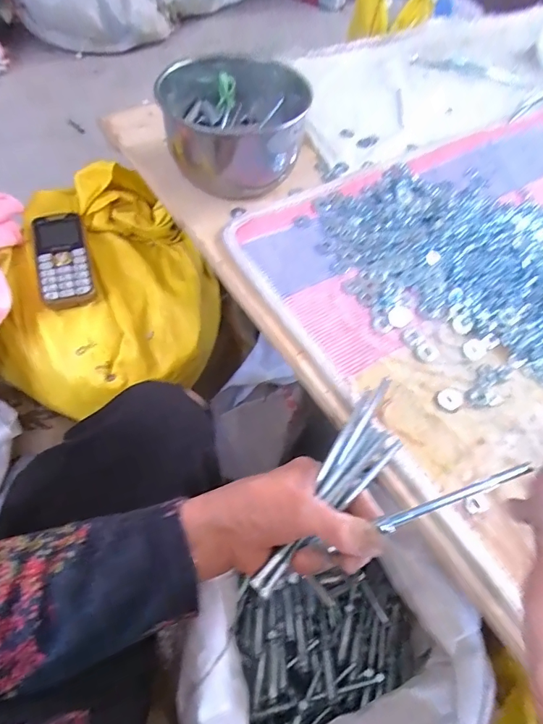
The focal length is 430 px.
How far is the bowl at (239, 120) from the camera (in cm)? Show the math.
Endpoints: (154, 97), (312, 97)
Actual size: about 19.1 cm
Apparent size = 312 - 154 = 158 px
Distance from the camera = focal length * actual size / apparent size = 430 * 19.1 / 158 = 52.0 cm
